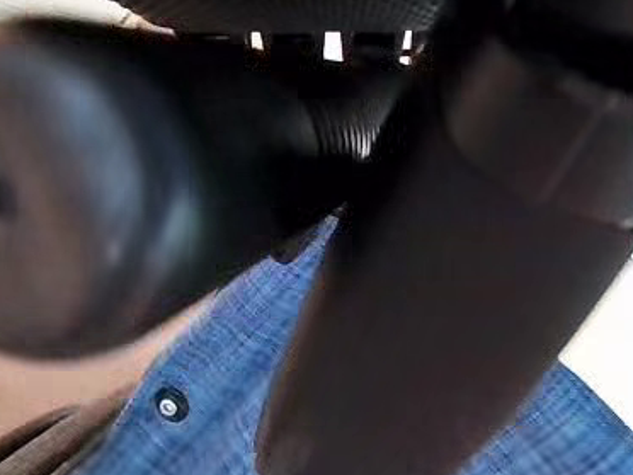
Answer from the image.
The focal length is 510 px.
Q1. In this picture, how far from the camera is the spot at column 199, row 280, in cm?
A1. 5.2

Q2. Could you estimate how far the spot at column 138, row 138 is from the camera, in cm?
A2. 4.4

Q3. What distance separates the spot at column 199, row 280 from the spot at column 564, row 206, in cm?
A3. 3.7

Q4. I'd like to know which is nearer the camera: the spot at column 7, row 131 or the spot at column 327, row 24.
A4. spot at column 7, row 131

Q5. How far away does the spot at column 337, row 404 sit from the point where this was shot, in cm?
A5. 7.2

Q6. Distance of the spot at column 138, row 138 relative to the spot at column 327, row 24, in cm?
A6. 4.1

